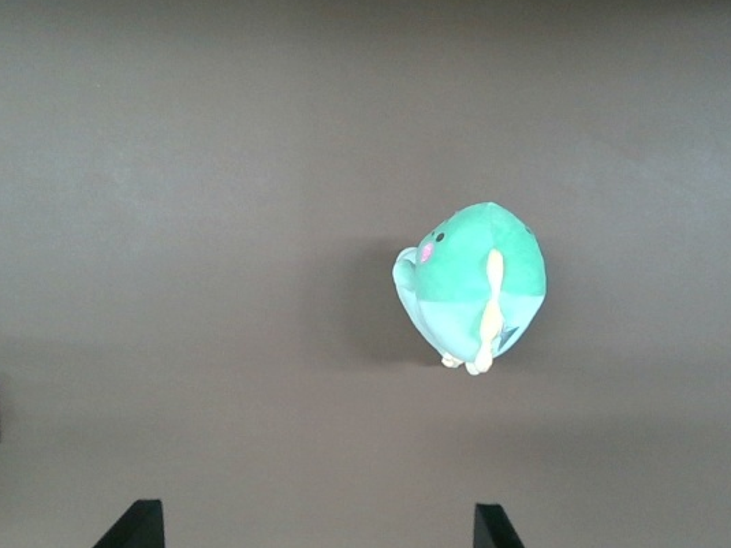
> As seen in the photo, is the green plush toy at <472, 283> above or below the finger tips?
above
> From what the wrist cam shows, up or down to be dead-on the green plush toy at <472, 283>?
up
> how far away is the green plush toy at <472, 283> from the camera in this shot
390mm
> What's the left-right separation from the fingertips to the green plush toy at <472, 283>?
right: 97mm
